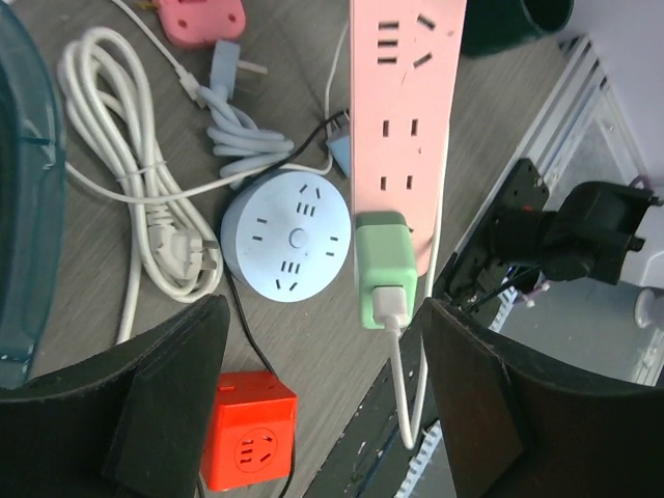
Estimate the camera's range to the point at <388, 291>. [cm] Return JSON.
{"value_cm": 17.3}
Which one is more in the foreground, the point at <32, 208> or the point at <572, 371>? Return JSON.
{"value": "point at <572, 371>"}
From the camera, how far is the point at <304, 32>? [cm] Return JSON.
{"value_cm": 33.2}
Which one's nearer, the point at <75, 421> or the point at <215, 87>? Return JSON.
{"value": "point at <75, 421>"}
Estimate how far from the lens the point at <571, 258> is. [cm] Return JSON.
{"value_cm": 36.2}
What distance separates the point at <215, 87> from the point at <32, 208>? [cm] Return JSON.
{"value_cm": 13.7}
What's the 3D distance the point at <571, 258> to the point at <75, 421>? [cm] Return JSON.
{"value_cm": 39.5}
